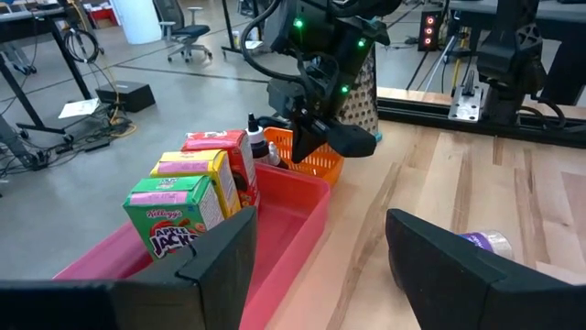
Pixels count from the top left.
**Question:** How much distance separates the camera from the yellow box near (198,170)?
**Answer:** The estimated depth of the yellow box near (198,170) from the camera is 29.9 cm.

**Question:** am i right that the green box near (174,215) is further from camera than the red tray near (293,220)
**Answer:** No

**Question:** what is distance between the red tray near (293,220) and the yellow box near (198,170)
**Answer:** The red tray near (293,220) and the yellow box near (198,170) sit about 15.7 cm from each other.

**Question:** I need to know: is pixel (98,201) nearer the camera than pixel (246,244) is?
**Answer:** No

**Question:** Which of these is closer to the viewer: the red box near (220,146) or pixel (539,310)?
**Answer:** Of the red box near (220,146) and pixel (539,310), the shallower in depth is pixel (539,310).

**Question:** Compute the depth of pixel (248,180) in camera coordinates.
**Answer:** Pixel (248,180) has a depth from the camera of 36.6 cm.

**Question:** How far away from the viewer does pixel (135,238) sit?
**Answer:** The depth of pixel (135,238) is 34.5 cm.

